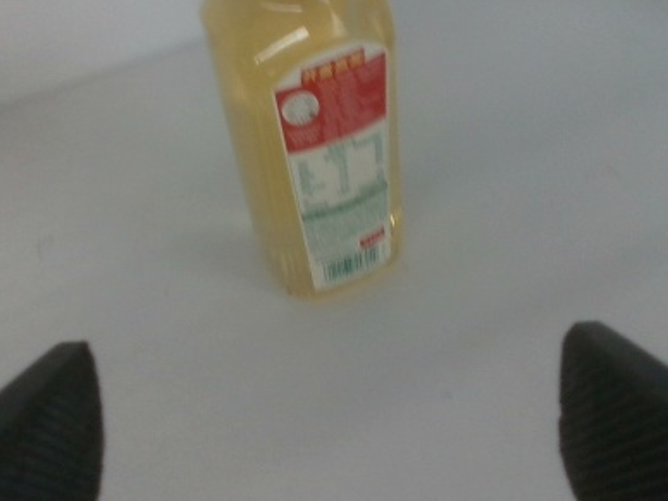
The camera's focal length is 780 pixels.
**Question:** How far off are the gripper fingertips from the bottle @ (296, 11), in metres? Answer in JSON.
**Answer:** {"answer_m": 0.155}

